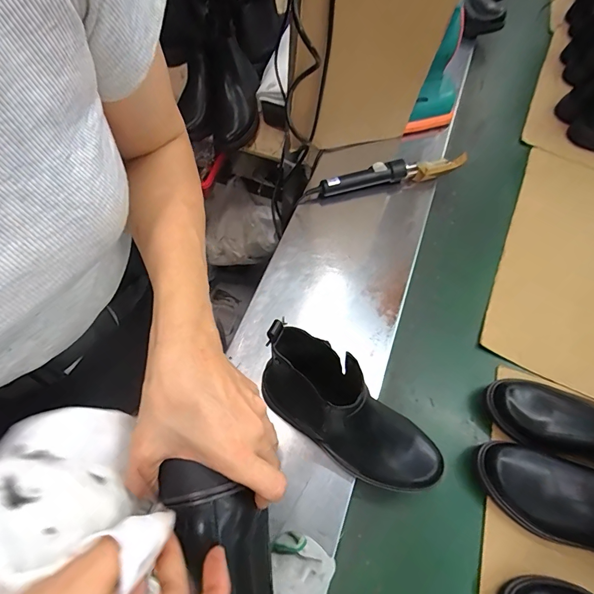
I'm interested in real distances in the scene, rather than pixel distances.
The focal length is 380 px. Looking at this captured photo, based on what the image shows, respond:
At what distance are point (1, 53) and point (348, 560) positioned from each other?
56.7cm

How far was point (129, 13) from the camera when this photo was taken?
0.676 ft

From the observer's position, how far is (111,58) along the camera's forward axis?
212mm

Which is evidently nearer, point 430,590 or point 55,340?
point 55,340

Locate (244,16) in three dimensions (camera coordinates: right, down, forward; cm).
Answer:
(-11.7, -63.0, 84.2)

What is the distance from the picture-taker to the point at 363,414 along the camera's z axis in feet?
1.48

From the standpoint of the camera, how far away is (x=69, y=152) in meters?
0.20

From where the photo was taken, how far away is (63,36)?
173 mm

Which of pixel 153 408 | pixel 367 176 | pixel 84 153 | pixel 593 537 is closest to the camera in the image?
pixel 84 153

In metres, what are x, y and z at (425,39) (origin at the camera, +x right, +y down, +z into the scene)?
(0.212, -0.428, 0.623)

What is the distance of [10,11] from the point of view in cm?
15.4

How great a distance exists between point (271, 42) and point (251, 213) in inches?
15.44

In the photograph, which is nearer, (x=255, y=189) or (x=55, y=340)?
(x=55, y=340)

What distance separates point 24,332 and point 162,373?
0.13 meters

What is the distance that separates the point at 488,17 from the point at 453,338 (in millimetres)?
912

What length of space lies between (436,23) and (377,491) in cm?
71.0

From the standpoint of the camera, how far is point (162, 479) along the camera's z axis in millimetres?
255

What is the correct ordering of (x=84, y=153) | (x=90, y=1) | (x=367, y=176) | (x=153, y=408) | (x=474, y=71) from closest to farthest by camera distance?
(x=90, y=1), (x=84, y=153), (x=153, y=408), (x=367, y=176), (x=474, y=71)

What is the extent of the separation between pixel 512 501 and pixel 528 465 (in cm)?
5.0

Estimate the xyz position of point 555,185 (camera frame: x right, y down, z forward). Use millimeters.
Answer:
(568, -245, 824)

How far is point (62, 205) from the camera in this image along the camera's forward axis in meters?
0.20

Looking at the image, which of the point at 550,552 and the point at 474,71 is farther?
the point at 474,71

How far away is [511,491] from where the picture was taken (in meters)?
0.49
